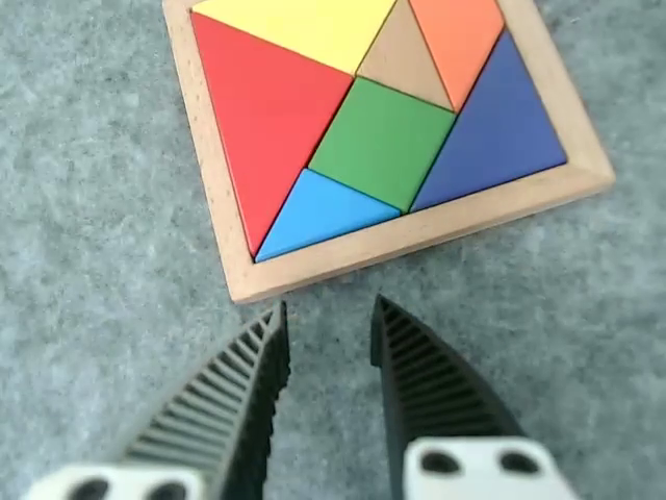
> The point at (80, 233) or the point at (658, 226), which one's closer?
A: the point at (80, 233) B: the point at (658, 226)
B
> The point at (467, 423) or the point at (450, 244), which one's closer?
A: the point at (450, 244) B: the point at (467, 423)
B
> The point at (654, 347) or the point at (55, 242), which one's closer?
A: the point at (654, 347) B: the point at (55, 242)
A
